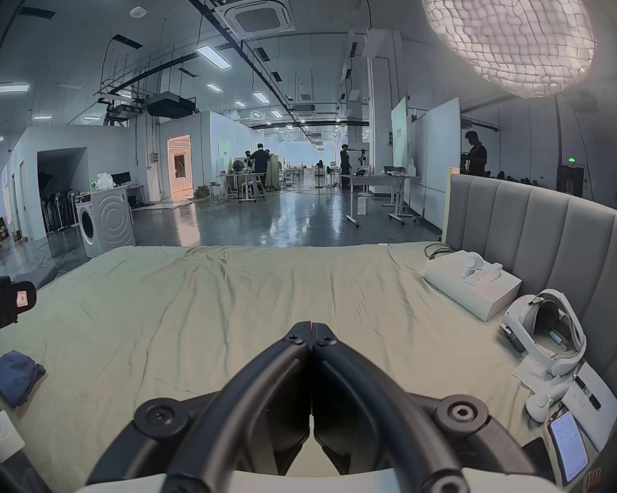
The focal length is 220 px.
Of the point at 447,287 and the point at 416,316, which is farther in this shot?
the point at 447,287

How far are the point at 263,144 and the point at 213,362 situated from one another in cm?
740.2

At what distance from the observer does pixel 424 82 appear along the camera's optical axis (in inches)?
184.06

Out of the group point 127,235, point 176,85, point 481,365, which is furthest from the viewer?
point 176,85

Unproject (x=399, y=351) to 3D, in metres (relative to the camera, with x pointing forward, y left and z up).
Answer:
(0.416, -0.195, -0.230)

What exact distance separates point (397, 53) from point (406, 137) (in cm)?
381.7

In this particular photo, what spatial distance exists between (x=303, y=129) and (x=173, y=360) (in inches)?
289.15

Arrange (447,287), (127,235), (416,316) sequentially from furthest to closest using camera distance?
(127,235)
(447,287)
(416,316)

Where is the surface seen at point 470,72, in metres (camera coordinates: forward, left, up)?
(4.016, -5.061, 5.293)

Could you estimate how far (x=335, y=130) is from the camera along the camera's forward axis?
6463 mm

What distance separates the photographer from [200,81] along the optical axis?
17.550 feet

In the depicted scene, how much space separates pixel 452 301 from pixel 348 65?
7469 mm

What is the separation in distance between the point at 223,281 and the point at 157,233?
3354mm

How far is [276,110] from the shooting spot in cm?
666.9

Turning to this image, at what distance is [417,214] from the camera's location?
151.51 inches

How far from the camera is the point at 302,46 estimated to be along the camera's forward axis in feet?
15.339

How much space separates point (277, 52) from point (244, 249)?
716.6 cm

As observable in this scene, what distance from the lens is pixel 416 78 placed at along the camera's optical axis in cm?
464.6

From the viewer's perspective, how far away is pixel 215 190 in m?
6.353

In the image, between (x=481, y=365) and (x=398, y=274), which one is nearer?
(x=481, y=365)

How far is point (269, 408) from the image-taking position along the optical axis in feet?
0.190

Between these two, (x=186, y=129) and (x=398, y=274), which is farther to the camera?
(x=186, y=129)

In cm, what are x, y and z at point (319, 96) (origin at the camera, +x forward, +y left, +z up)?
(658.1, -37.6, 531.8)
